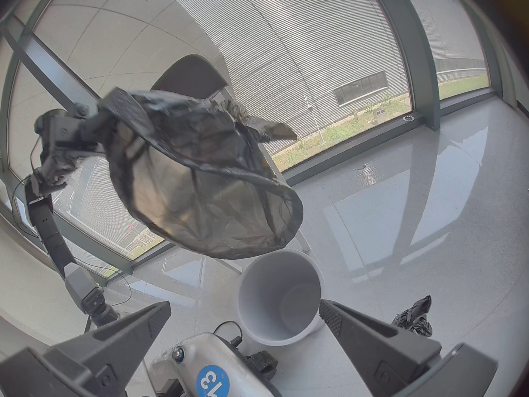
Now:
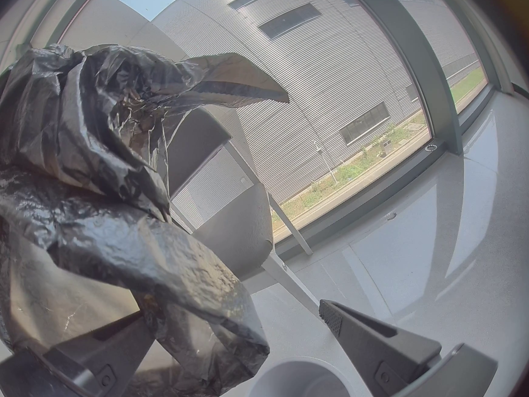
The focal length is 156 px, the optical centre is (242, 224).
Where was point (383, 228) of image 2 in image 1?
[357, 178]
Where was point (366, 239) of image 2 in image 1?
[341, 185]
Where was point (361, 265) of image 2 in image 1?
[334, 204]
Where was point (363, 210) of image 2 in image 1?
[343, 162]
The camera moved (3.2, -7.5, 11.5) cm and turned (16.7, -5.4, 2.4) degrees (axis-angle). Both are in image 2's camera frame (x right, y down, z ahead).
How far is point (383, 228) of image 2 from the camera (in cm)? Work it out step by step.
Match in image 1: (357, 178)
Lens distortion: too large to triangulate
Depth by eye: about 49.3 cm
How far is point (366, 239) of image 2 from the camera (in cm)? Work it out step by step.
Match in image 1: (341, 185)
Lens distortion: too large to triangulate
Depth by eye: about 52.6 cm
